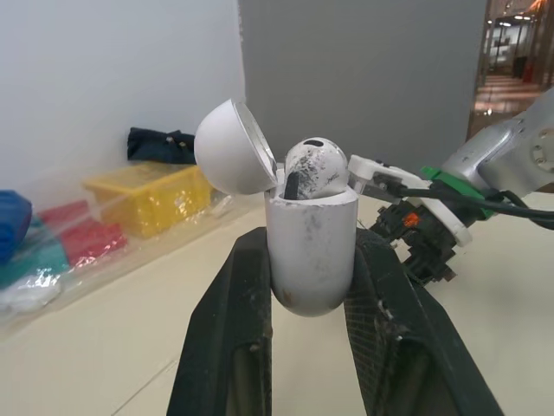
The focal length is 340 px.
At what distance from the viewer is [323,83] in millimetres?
835

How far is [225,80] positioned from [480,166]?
2.289 feet

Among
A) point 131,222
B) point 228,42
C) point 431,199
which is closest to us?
point 431,199

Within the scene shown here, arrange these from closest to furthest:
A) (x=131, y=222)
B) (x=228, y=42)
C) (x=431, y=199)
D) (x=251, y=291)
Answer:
(x=251, y=291) < (x=431, y=199) < (x=131, y=222) < (x=228, y=42)

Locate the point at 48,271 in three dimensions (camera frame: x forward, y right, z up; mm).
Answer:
(368, -248, -67)

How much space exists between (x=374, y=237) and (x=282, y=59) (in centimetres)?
84.2

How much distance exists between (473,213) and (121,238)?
1.335ft

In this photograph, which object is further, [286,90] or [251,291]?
[286,90]

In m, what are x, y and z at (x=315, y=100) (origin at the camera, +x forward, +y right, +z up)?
(0.856, 0.099, 0.273)

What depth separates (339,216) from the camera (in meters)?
0.071

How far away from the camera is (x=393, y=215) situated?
0.914 feet

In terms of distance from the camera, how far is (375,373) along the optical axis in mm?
66

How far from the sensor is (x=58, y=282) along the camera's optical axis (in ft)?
1.191

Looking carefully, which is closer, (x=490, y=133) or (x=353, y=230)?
(x=353, y=230)

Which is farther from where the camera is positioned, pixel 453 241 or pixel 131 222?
pixel 131 222

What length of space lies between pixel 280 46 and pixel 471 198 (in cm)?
70.8

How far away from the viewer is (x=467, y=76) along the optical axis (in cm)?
84.9

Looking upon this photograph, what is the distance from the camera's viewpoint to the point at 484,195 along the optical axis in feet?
0.863

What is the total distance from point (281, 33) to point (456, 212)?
708 mm

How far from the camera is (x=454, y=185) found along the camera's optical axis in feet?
0.889

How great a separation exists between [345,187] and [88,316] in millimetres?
355

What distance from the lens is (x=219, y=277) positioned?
7.3cm

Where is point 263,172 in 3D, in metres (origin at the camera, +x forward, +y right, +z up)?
(0.074, -0.003, 0.008)
